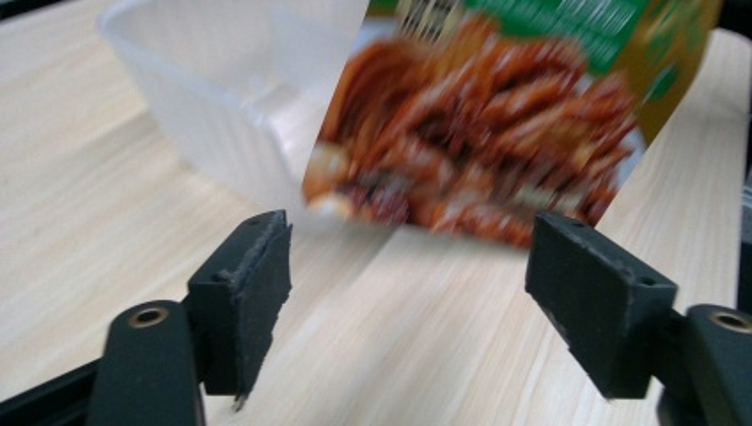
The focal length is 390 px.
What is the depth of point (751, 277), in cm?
27.5
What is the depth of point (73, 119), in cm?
27.3
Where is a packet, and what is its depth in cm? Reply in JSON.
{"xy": [504, 100], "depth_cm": 16.4}
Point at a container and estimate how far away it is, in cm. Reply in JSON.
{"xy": [233, 63], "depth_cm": 27.0}
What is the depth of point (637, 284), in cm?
6.7
